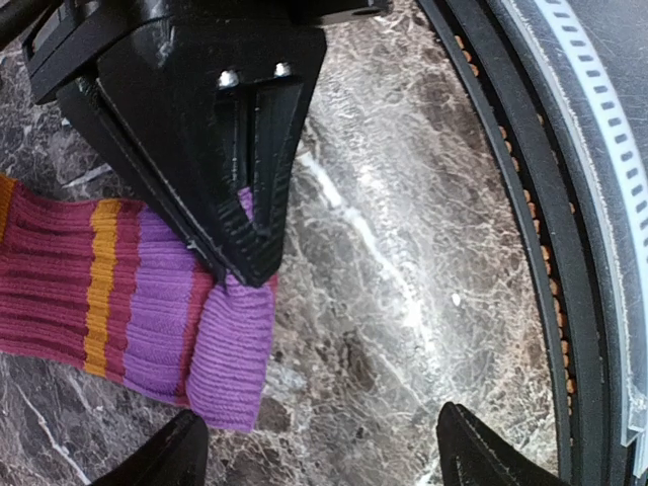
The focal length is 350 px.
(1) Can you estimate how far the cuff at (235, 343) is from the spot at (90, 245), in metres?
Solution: My estimate is 0.068 metres.
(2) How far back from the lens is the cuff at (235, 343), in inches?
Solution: The cuff at (235, 343) sits about 4.1 inches away.
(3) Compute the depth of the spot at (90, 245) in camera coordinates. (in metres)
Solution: It's roughly 0.113 metres from the lens.
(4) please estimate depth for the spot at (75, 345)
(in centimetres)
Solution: It's 11.1 centimetres away.
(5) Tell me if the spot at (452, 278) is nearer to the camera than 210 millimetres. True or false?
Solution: true
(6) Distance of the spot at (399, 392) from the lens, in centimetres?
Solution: 12.9 centimetres from the camera.
